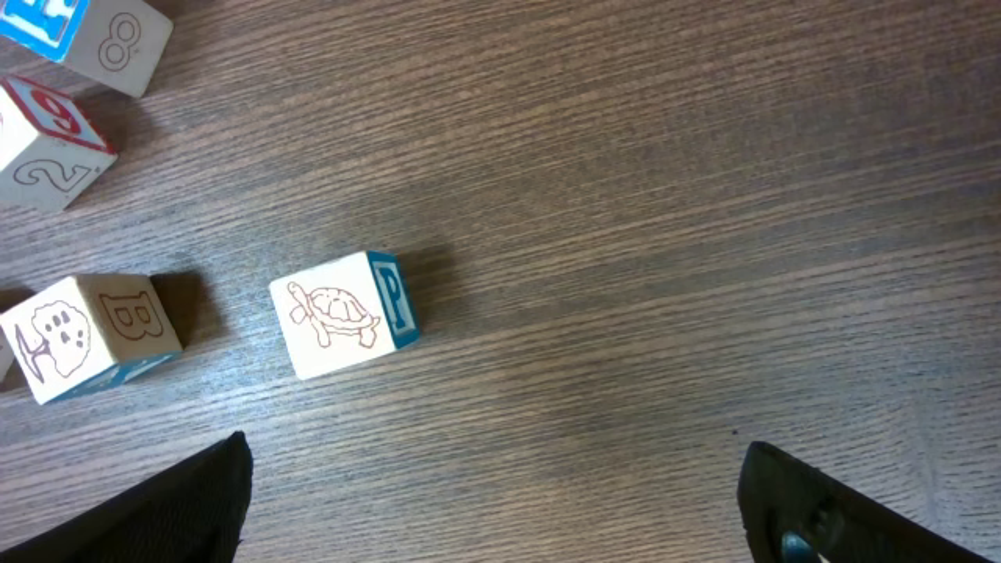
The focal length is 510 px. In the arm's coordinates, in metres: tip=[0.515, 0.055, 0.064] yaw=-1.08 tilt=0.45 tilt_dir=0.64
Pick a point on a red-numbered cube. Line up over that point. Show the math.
Red-numbered cube: at (57, 154)
Spot straight below the gripper: (511, 390)
Gap right in the picture ≈ -0.147 m
Gap up in the picture ≈ 0.075 m
Picture right, in the arm's axes = (cos(yaw), sin(yaw)) = (cos(-1.08), sin(-1.08)) = (0.471, -0.882)
Picture up, in the arm's axes = (-sin(yaw), cos(yaw)) = (0.882, 0.471)
Move = gap right × picture right + gap up × picture up = -0.147 × (0.471, -0.882) + 0.075 × (0.882, 0.471) = (-0.003, 0.165) m
New position = tip + move = (0.515, 0.055) + (-0.003, 0.165) = (0.512, 0.220) m
Length of the move = √((-0.003)² + 0.165²) = 0.165 m
Lined up before moving (within 0.02 m)? 0.165 ≥ 0.02, so no
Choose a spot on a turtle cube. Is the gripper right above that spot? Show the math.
Turtle cube: at (341, 302)
Spot straight below the gripper: (511, 390)
Gap right in the picture ≈ -0.046 m
Gap up in the picture ≈ 0.028 m
Picture right, in the arm's axes = (cos(yaw), sin(yaw)) = (cos(-1.08), sin(-1.08)) = (0.471, -0.882)
Picture up, in the arm's axes = (-sin(yaw), cos(yaw)) = (0.882, 0.471)
Move = gap right × picture right + gap up × picture up = -0.046 × (0.471, -0.882) + 0.028 × (0.882, 0.471) = (0.003, 0.054) m
New position = tip + move = (0.515, 0.055) + (0.003, 0.054) = (0.518, 0.109) m
Length of the move = √(0.003² + 0.054²) = 0.054 m
Lined up (within 0.02 m)? 0.054 ≥ 0.02, so no
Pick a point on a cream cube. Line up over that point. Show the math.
Cream cube: at (102, 36)
Spot straight below the gripper: (511, 390)
Gap right in the picture ≈ -0.129 m
Gap up in the picture ≈ 0.111 m
Picture right, in the arm's axes = (cos(yaw), sin(yaw)) = (cos(-1.08), sin(-1.08)) = (0.471, -0.882)
Picture up, in the arm's axes = (-sin(yaw), cos(yaw)) = (0.882, 0.471)
Move = gap right × picture right + gap up × picture up = -0.129 × (0.471, -0.882) + 0.111 × (0.882, 0.471) = (0.037, 0.166) m
New position = tip + move = (0.515, 0.055) + (0.037, 0.166) = (0.552, 0.221) m
Length of the move = √(0.037² + 0.166²) = 0.170 m
Lined up before moving (within 0.02 m)? 0.170 ≥ 0.02, so no
